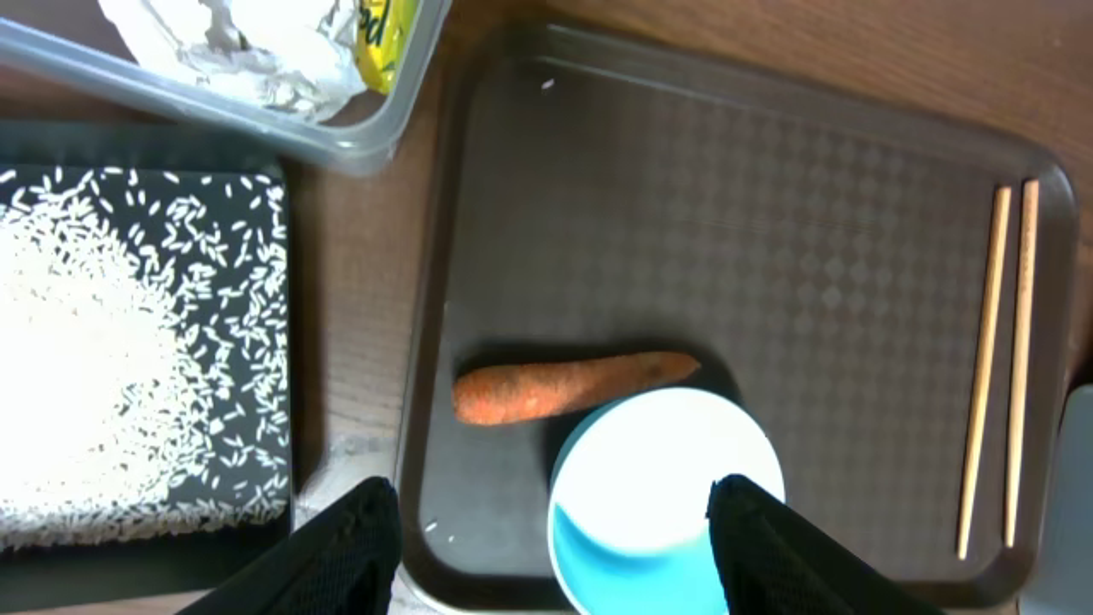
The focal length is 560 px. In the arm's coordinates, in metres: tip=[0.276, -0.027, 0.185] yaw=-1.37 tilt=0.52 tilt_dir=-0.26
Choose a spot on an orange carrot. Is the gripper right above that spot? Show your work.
Orange carrot: at (506, 393)
Going straight down, the gripper lands at: (457, 380)
Gap right in the picture ~ 0.022 m
Gap up in the picture ~ -0.006 m
Picture right, in the arm's axes = (cos(yaw), sin(yaw)) = (cos(-1.37), sin(-1.37)) = (0.199, -0.980)
Picture up, in the arm's axes = (-sin(yaw), cos(yaw)) = (0.980, 0.199)
Move = gap right * picture right + gap up * picture up = 0.022 * (0.199, -0.980) + (-0.006) * (0.980, 0.199) = (-0.002, -0.023) m
Goal = tip + move = (0.276, -0.027) + (-0.002, -0.023) = (0.274, -0.050) m
Length of the move = sqrt((-0.002)**2 + (-0.023)**2) = 0.023 m
Lined up (within 0.02 m)? 0.023 >= 0.02, so no
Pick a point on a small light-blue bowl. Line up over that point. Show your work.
Small light-blue bowl: at (661, 443)
Going straight down, the gripper lands at: (457, 380)
Gap right in the picture ~ 0.113 m
Gap up in the picture ~ -0.039 m
Picture right, in the arm's axes = (cos(yaw), sin(yaw)) = (cos(-1.37), sin(-1.37)) = (0.199, -0.980)
Picture up, in the arm's axes = (-sin(yaw), cos(yaw)) = (0.980, 0.199)
Move = gap right * picture right + gap up * picture up = 0.113 * (0.199, -0.980) + (-0.039) * (0.980, 0.199) = (-0.016, -0.119) m
Goal = tip + move = (0.276, -0.027) + (-0.016, -0.119) = (0.260, -0.146) m
Length of the move = sqrt((-0.016)**2 + (-0.119)**2) = 0.120 m
Lined up before moving (within 0.02 m)? 0.120 >= 0.02, so no
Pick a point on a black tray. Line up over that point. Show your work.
Black tray: at (692, 204)
Going straight down, the gripper lands at: (457, 380)
Gap right in the picture ~ 0.131 m
Gap up in the picture ~ 0.094 m
Picture right, in the arm's axes = (cos(yaw), sin(yaw)) = (cos(-1.37), sin(-1.37)) = (0.199, -0.980)
Picture up, in the arm's axes = (-sin(yaw), cos(yaw)) = (0.980, 0.199)
Move = gap right * picture right + gap up * picture up = 0.131 * (0.199, -0.980) + 0.094 * (0.980, 0.199) = (0.118, -0.110) m
Goal = tip + move = (0.276, -0.027) + (0.118, -0.110) = (0.394, -0.137) m
Length of the move = sqrt(0.118**2 + (-0.110)**2) = 0.161 m
Lined up before moving (within 0.02 m)? 0.161 >= 0.02, so no
